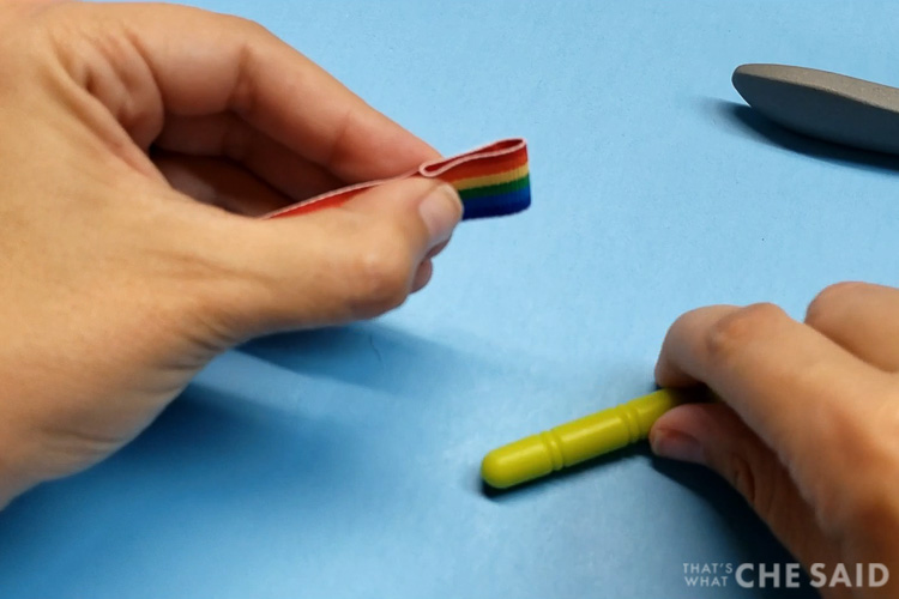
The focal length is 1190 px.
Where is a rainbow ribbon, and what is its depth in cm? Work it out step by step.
Location: (469, 177)
Edge pixels: (265, 216), (526, 173)
Span in the image = √((526 - 265)² + (216 - 173)²) = 265 px
True span ≈ 5.8 cm
Distance = focal length · true span / span in the image = 1190 · 5.8 / 265 = 26.0 cm
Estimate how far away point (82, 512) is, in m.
0.27
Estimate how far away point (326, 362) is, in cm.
29.0
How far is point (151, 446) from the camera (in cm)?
27.6
